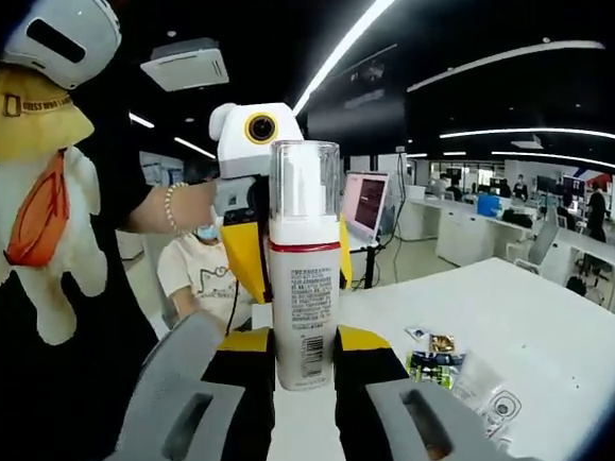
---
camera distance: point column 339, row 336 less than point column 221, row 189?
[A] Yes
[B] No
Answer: A
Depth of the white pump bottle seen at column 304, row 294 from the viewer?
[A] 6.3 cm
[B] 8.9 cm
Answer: B
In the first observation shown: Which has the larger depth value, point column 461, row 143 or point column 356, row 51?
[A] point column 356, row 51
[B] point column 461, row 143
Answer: B
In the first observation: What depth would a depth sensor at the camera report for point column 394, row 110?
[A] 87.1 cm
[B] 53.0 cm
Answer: B
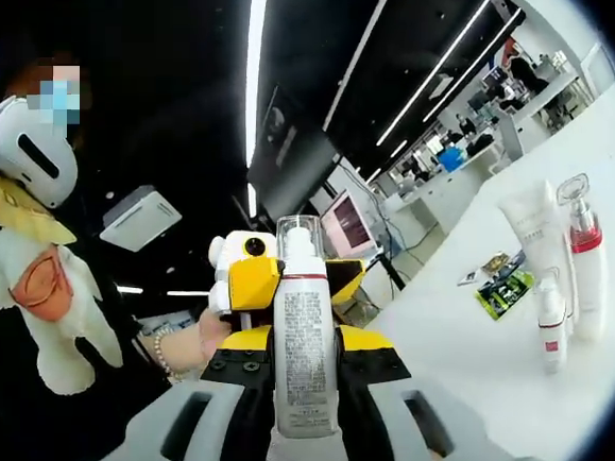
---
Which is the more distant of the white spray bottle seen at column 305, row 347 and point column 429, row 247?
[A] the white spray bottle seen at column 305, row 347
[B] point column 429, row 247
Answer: B
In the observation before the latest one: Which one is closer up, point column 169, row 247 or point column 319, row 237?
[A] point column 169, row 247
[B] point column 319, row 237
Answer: B
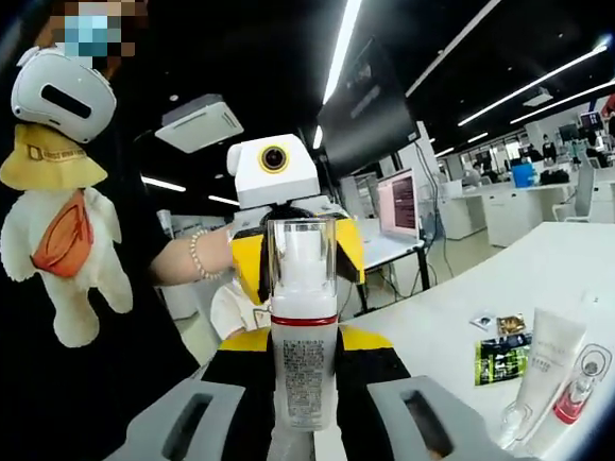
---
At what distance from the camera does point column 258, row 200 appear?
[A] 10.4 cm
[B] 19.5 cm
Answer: B
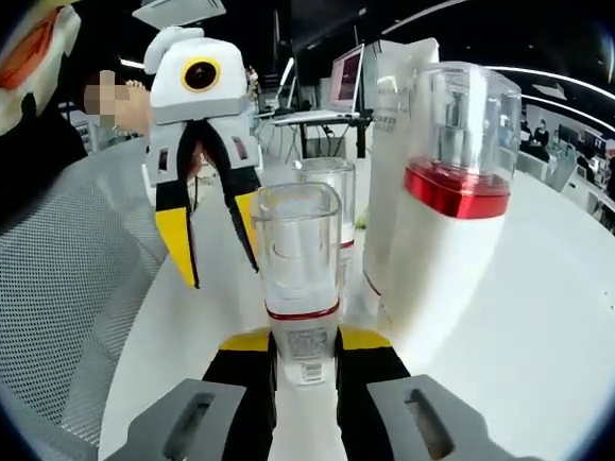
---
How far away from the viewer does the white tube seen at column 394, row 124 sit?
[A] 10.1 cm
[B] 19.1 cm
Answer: A
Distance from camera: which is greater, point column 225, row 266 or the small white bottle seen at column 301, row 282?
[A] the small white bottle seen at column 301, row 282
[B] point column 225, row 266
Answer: B
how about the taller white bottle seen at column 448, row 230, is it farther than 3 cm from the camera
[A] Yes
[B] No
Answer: A
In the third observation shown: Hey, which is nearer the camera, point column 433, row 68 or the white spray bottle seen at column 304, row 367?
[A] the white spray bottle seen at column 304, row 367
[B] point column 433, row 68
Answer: A
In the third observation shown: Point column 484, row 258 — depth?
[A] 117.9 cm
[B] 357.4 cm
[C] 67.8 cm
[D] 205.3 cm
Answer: D
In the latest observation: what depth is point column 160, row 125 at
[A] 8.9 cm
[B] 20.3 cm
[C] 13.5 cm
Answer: C
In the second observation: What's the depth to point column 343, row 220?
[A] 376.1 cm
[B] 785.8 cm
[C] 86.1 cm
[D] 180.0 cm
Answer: C
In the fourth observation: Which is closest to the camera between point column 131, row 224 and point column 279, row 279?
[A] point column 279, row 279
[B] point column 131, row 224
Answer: A
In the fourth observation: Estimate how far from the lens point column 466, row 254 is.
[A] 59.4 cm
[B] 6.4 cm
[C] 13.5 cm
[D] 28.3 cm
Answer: B
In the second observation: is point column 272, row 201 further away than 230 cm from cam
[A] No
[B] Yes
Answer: A
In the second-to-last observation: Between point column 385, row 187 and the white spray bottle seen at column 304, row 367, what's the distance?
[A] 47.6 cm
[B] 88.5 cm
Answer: B
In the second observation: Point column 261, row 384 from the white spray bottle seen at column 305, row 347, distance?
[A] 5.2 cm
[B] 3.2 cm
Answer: B
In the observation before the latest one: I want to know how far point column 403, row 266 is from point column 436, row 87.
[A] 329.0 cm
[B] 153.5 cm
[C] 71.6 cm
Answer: A
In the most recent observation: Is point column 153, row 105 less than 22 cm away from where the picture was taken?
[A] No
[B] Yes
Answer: B
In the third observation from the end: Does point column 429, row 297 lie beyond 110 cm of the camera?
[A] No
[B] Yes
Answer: A
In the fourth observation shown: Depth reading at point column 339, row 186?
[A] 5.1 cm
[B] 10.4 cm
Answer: B
